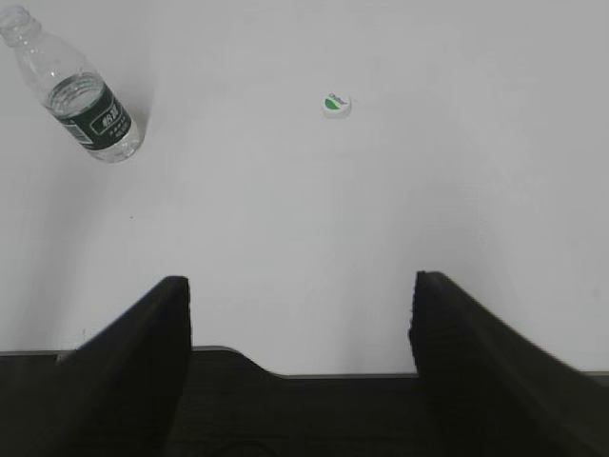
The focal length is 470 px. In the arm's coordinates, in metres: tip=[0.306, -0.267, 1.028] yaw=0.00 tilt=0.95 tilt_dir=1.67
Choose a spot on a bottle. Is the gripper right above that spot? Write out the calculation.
Bottle: pixel (58, 73)
Spot straight below the gripper: (343, 420)
Offset right in the image ≈ -0.231 m
Offset up in the image ≈ 0.278 m
Image right, in the arm's axes = (cos(yaw), sin(yaw)) = (cos(0.00), sin(0.00)) = (1.000, 0.000)
Image up, in the arm's axes = (-sin(yaw), cos(yaw)) = (0.000, 1.000)
Move = offset right × image right + offset up × image up = -0.231 × (1.000, 0.000) + 0.278 × (0.000, 1.000) = (-0.231, 0.278) m
Goal = tip + move = (0.306, -0.267) + (-0.231, 0.278) = (0.075, 0.011) m
Distance to move = √((-0.231)² + 0.278²) = 0.361 m
Lined up (within 0.02 m)? 0.361 ≥ 0.02, so no
